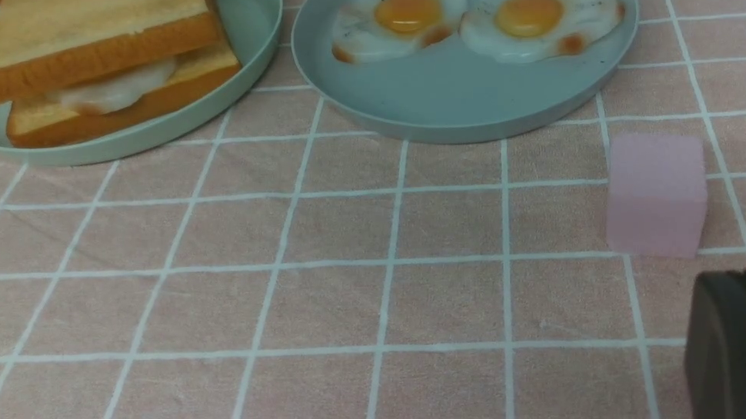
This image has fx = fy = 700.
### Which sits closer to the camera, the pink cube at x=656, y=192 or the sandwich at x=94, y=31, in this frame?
the pink cube

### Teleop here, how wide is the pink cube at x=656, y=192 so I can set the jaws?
around 1.3 in

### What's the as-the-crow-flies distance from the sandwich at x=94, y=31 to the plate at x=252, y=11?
around 3.8 in

